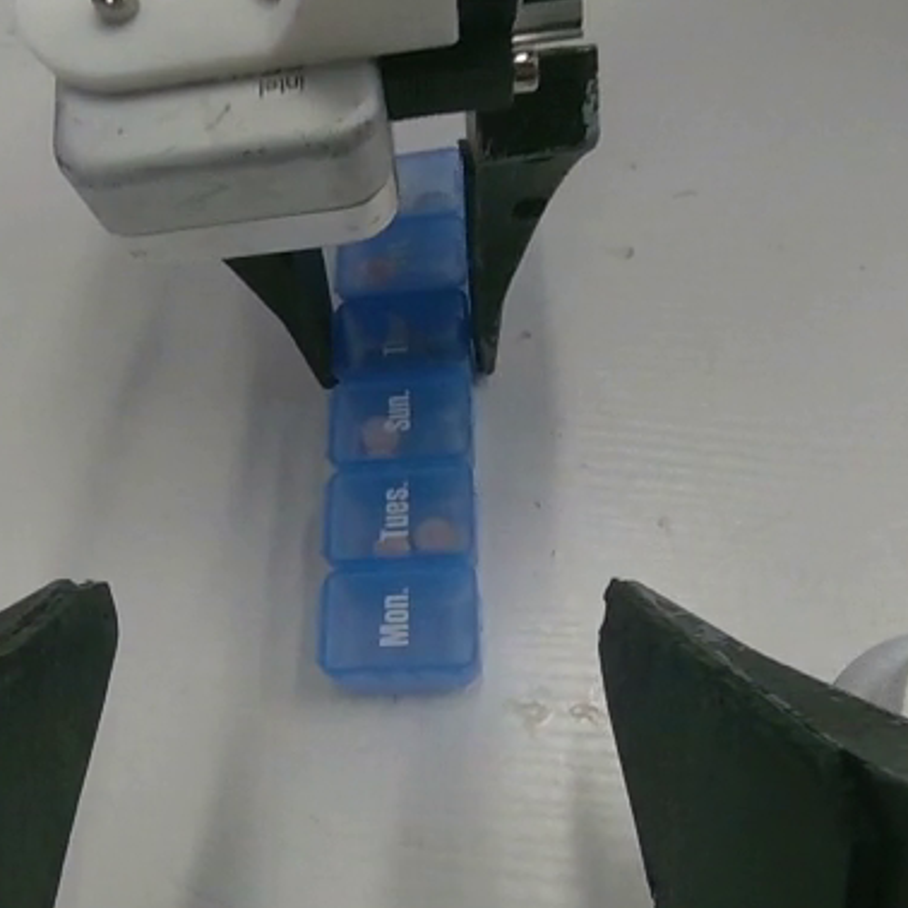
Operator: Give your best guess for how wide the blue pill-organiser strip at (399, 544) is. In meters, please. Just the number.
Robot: 0.038
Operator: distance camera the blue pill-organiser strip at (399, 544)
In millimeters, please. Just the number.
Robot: 238
